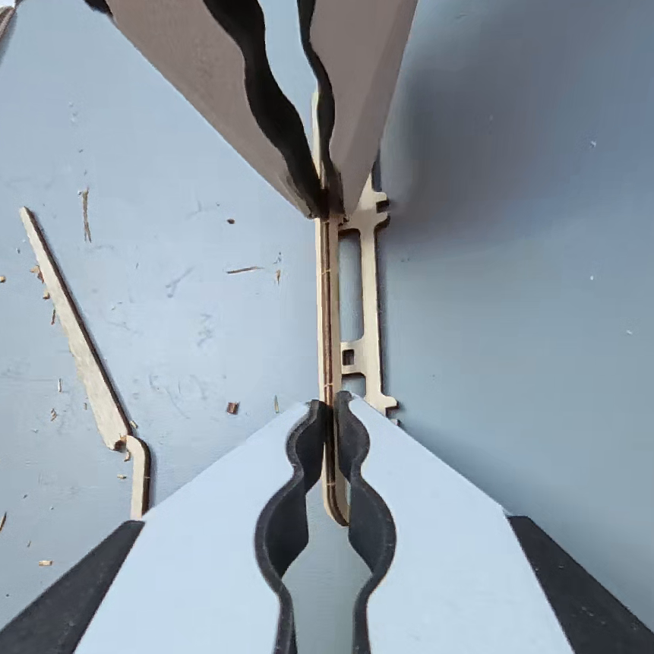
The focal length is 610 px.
The photo places the grey table at pixel (592, 243) at a depth of 156 millimeters.
Of the surface at (368, 486) and the surface at (364, 214), the one with the larger depth is the surface at (364, 214).
The camera sees the surface at (74, 464) at a depth of 185 millimeters.
